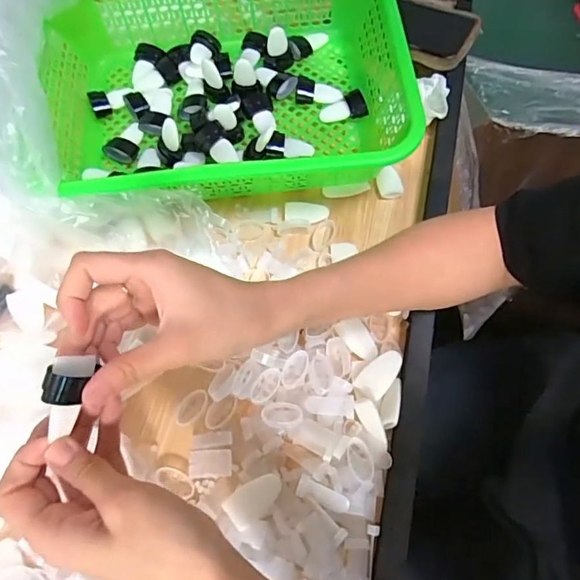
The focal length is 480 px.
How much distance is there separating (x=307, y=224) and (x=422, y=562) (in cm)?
32.2

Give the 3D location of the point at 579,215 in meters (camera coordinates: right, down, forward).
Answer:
(0.188, -0.049, 0.309)

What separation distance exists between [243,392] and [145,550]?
16.0cm

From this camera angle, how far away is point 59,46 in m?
0.517

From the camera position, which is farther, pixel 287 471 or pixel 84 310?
pixel 287 471

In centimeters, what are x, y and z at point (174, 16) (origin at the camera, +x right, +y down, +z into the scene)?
(-13.0, -31.0, 53.1)

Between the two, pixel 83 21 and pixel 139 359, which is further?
pixel 83 21

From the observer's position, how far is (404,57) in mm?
432

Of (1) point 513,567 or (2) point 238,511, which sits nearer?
(2) point 238,511

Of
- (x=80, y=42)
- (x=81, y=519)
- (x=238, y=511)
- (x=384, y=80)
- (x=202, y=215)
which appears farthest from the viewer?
(x=80, y=42)

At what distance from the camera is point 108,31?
542mm

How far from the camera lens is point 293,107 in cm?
51.7

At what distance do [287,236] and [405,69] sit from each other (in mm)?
187

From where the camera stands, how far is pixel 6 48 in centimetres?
33.4

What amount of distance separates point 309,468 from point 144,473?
4.92 inches

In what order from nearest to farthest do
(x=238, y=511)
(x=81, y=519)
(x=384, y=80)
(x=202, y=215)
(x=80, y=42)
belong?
(x=81, y=519)
(x=238, y=511)
(x=202, y=215)
(x=384, y=80)
(x=80, y=42)

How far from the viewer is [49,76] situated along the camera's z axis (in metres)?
0.491

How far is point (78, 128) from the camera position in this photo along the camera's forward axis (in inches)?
20.40

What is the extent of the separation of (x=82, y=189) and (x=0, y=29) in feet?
0.408

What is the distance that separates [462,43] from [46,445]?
53.3 cm

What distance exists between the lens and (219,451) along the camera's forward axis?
381mm

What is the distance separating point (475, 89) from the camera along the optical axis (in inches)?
24.40

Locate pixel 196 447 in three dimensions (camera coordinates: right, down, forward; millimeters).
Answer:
(-72, 121, 382)
